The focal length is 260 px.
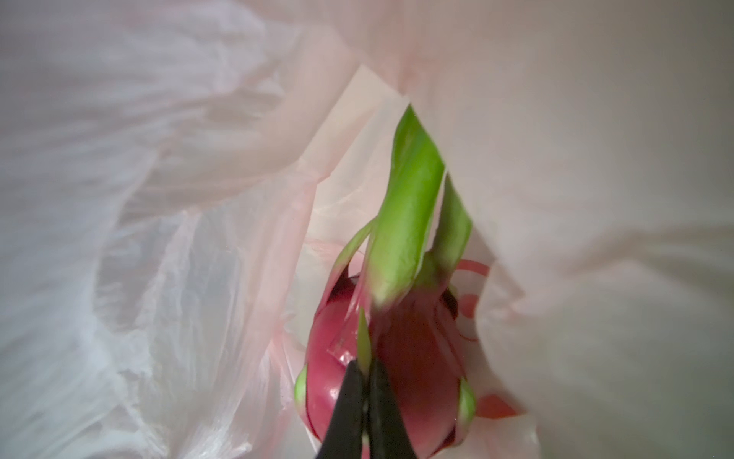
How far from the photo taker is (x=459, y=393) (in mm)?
109

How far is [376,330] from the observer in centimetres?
9.4

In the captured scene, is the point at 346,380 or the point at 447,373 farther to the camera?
the point at 447,373

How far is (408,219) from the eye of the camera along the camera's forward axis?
93 millimetres

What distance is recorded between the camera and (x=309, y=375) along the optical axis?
0.106 meters

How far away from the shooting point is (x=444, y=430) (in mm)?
102

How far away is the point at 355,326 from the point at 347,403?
26mm

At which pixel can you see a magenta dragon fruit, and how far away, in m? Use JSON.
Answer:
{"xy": [417, 358], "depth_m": 0.102}

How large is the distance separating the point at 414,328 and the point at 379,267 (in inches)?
1.21

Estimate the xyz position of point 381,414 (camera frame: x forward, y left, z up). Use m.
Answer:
(0.067, -0.004, -0.046)

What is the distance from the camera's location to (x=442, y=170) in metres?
0.097

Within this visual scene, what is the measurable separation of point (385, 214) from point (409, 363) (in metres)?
0.055

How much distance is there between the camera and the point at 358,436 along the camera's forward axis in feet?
0.205

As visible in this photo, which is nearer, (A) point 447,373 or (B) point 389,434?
(B) point 389,434

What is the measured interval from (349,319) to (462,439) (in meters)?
0.072

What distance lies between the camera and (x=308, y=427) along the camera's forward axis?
0.348 ft

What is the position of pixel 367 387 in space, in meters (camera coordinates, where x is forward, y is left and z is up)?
(0.080, -0.001, -0.047)
